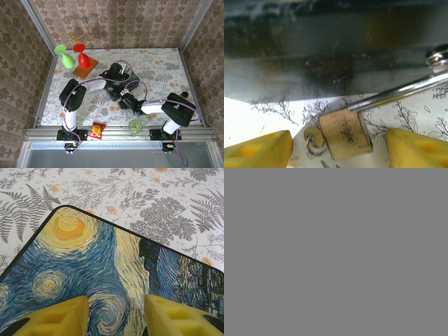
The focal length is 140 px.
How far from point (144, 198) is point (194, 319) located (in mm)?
254

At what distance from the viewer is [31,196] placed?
22.3cm

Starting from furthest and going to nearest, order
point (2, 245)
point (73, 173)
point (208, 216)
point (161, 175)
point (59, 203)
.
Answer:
1. point (161, 175)
2. point (208, 216)
3. point (73, 173)
4. point (59, 203)
5. point (2, 245)

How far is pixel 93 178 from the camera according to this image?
0.882 ft

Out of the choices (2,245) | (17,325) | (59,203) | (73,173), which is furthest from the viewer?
(73,173)

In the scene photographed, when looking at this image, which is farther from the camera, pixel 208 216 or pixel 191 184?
pixel 191 184

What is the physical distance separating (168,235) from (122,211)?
94 millimetres

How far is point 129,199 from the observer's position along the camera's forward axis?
0.264m

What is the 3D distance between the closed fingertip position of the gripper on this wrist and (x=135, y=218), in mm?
184

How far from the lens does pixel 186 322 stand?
0.059m

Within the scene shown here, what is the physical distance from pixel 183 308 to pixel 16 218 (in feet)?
0.785

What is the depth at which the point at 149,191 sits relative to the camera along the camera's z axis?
284mm

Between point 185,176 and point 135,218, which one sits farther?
point 185,176

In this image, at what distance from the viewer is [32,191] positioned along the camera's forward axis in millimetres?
228

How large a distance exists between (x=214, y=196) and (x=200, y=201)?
0.054 m

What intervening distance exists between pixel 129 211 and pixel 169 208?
91mm

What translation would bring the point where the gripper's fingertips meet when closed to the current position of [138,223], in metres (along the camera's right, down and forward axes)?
(0.043, -0.086, 0.150)

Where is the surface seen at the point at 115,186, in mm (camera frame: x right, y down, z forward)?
(4, -130, 271)

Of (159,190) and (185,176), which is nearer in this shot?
(159,190)

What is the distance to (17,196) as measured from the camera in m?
0.218

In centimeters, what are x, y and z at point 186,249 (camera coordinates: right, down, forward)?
(13.2, -0.6, 24.1)

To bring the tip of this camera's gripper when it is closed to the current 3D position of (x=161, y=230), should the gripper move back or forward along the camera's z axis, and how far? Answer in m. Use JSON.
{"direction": "forward", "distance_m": 0.154}

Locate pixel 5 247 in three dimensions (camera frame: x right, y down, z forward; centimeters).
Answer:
(-14.5, -0.6, 18.2)

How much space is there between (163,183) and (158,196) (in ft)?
0.165

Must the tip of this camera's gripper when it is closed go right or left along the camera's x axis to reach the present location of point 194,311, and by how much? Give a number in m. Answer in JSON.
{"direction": "right", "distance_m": 0.039}

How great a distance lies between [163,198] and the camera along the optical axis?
285mm

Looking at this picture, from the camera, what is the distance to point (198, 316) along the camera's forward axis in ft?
0.208
